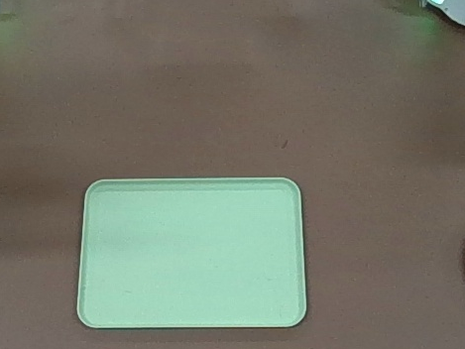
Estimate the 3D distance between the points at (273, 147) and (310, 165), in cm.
7.7
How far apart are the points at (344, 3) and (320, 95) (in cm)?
22.7
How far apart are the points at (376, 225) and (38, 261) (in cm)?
59.2
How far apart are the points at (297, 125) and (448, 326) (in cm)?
44.5
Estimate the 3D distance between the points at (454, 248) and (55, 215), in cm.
70.0
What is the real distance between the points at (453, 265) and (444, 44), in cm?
45.5
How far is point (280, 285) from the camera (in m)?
1.104
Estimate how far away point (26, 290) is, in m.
1.119
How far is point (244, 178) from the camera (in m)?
1.174
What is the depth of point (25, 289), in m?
1.121
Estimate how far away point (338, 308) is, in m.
1.096
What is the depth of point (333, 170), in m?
1.186
